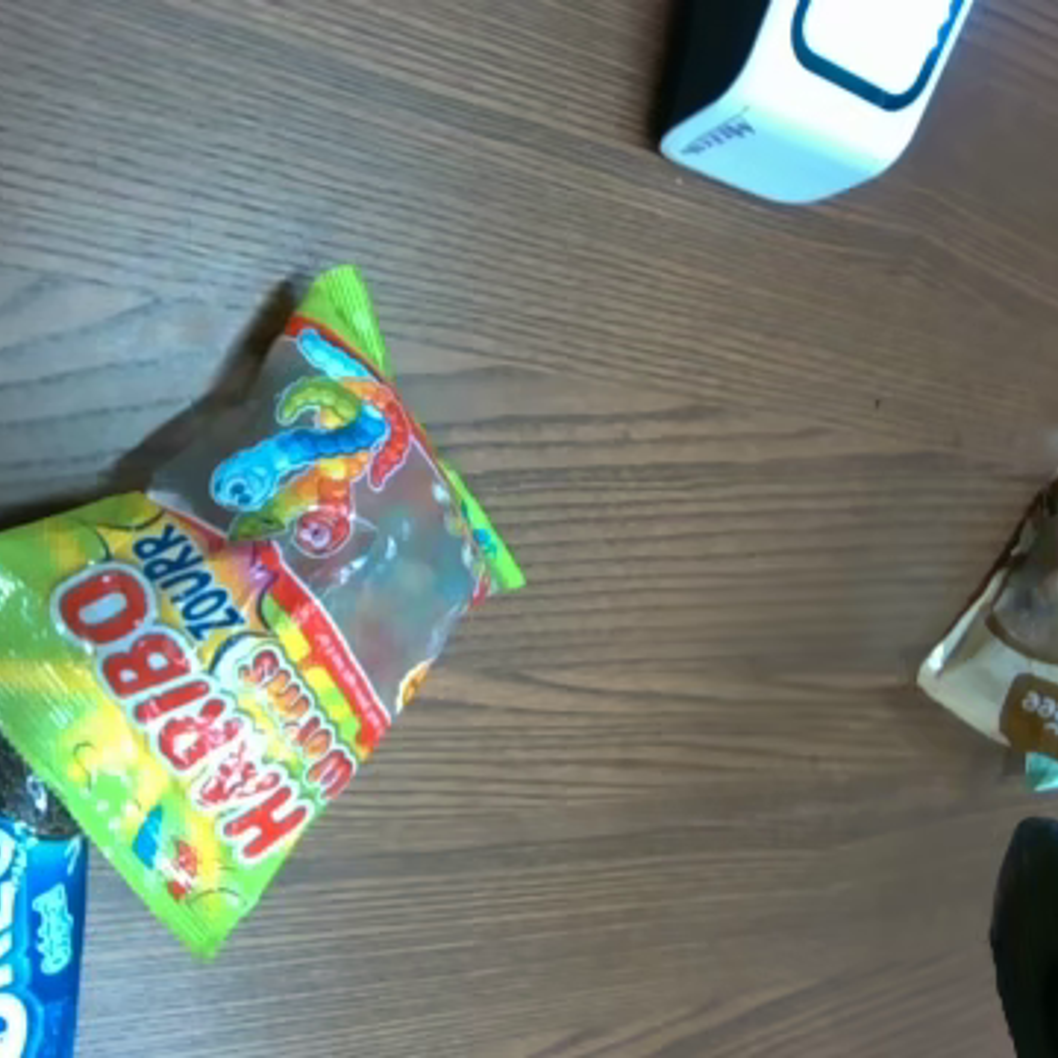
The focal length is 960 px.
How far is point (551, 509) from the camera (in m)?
0.387
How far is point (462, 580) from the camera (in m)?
0.312
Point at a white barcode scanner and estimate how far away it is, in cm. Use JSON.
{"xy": [803, 74], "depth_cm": 34.1}
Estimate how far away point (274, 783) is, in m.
0.262
